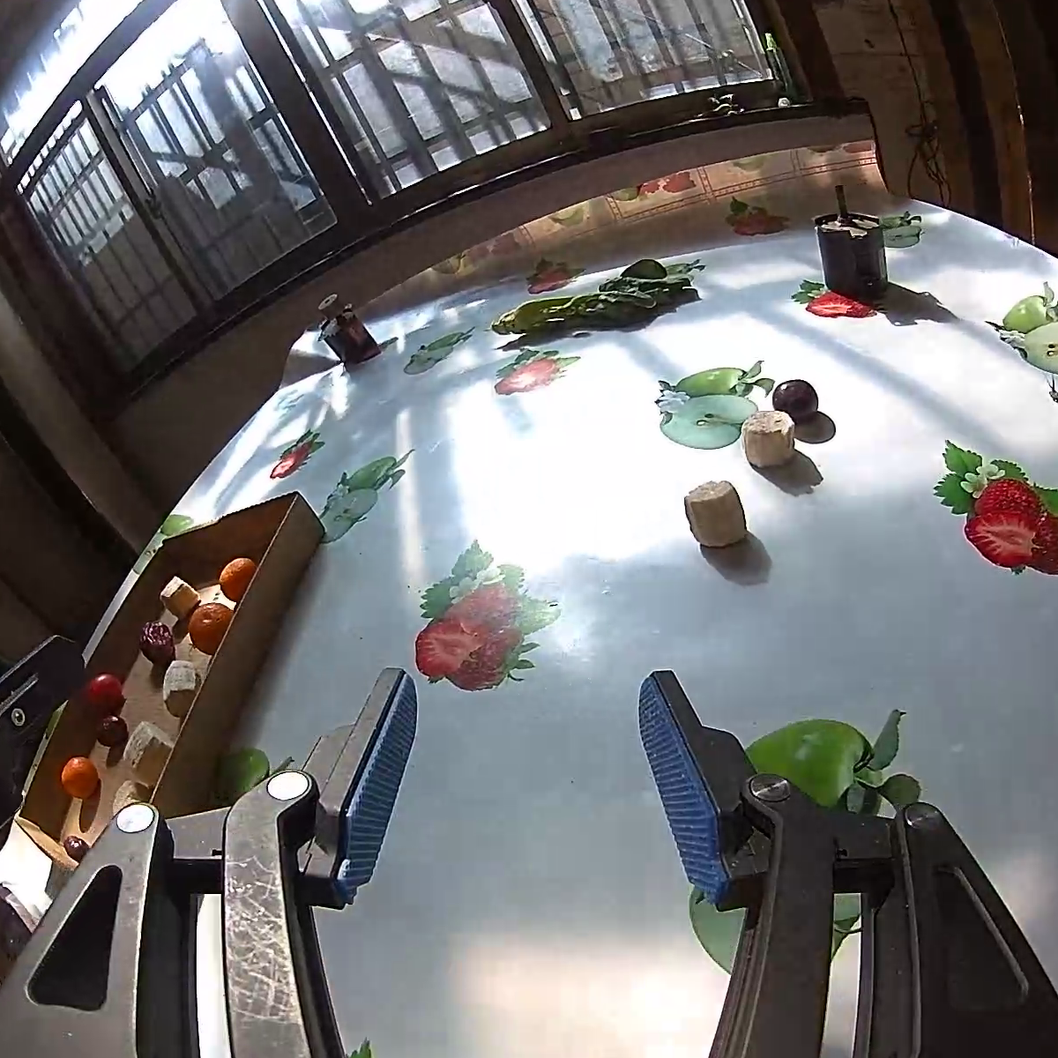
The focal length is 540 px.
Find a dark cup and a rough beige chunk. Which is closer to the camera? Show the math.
Dark cup: pixel (853, 251), depth ~ 31.6 cm
Rough beige chunk: pixel (711, 506), depth ~ 22.1 cm
Depths: 22.1 < 31.6
Closer: rough beige chunk
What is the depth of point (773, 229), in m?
0.503
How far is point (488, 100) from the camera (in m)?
1.049
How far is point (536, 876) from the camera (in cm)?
15.9
